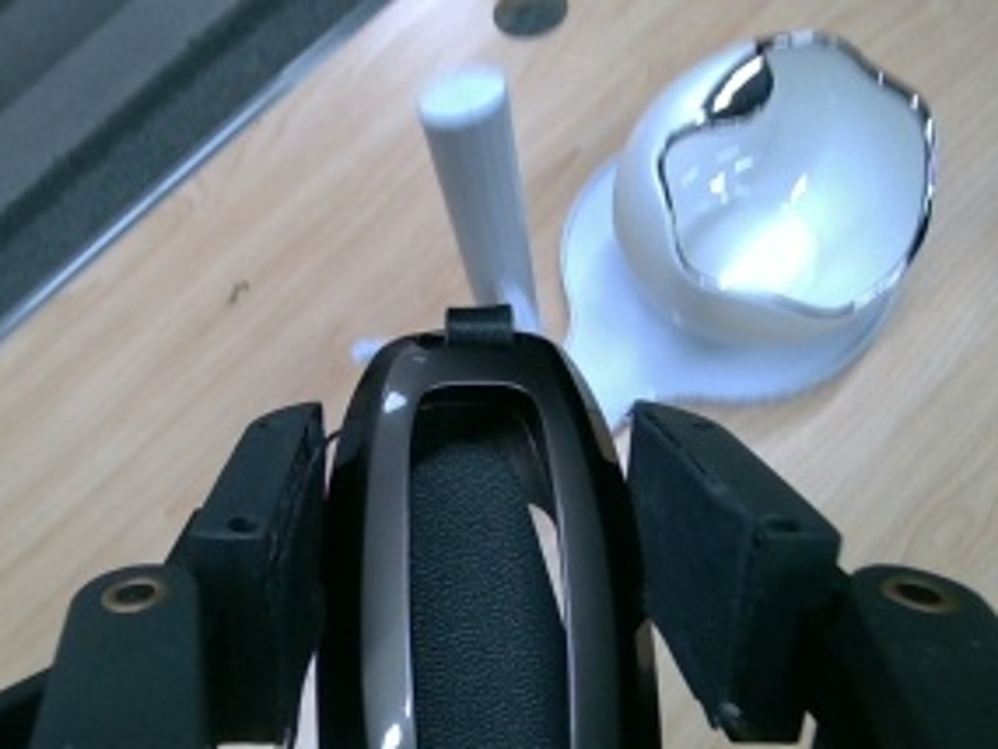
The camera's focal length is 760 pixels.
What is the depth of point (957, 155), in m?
0.403
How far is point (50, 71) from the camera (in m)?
1.441
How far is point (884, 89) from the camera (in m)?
0.334
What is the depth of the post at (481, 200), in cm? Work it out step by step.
Physical size ≈ 2.0 cm
Endpoints: (445, 206), (522, 195)
Apparent size = √((522 − 445)² + (206 − 195)²) = 78 px
Depth = focal length × physical size ÷ apparent size = 760 × 2.0 ÷ 78 = 19.5 cm
